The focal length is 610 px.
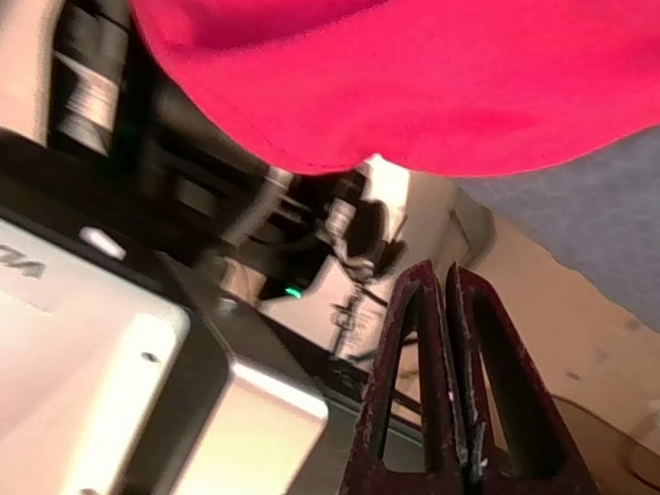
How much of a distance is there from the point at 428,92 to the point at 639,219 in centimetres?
7.4

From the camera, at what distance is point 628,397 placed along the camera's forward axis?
0.866 meters

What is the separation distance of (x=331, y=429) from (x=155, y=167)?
1.191 feet

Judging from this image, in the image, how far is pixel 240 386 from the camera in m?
0.295

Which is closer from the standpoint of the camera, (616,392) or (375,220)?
(375,220)

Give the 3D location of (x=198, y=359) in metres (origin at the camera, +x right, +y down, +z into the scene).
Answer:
(-0.064, 0.055, 0.304)

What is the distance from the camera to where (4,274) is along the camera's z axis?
0.915 feet

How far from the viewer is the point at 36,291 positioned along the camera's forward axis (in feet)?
0.918

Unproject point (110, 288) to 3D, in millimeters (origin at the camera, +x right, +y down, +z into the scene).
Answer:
(-104, 20, 303)

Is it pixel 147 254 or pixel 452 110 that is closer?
pixel 452 110

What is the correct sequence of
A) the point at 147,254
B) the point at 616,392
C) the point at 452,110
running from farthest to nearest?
1. the point at 616,392
2. the point at 147,254
3. the point at 452,110

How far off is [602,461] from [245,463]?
841 mm

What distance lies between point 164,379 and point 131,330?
0.033 metres

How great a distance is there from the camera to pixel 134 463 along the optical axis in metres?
0.328

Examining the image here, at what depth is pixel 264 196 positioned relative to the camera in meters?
0.576

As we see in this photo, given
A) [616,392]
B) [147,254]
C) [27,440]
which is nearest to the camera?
[27,440]

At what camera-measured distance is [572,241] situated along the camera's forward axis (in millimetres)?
197

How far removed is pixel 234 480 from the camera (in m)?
0.316

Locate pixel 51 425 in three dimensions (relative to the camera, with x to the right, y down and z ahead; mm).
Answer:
(-114, 74, 259)

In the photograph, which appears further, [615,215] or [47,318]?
[47,318]

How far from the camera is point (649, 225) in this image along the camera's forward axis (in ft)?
0.562

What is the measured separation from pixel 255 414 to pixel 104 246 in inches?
4.67

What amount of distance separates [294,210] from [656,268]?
1.474 feet
